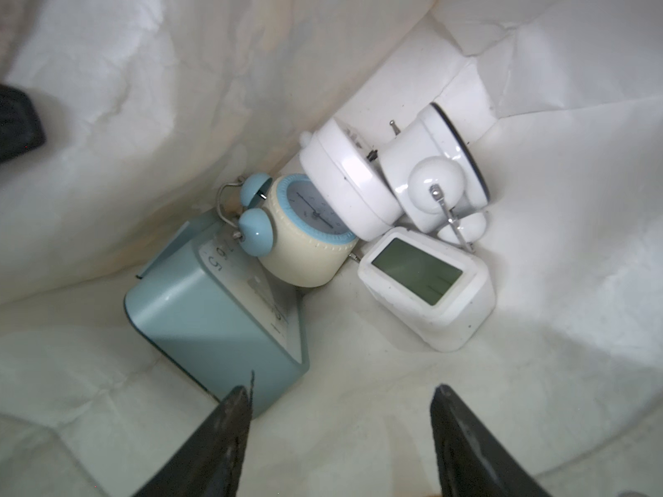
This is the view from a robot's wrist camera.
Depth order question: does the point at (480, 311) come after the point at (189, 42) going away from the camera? Yes.
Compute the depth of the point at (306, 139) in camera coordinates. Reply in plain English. Depth: 8.0 inches.
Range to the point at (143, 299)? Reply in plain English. 6.2 inches from the camera.
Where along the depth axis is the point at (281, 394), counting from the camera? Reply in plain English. 7.7 inches from the camera.
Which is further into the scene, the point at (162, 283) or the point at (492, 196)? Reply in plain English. The point at (492, 196), I'd say.
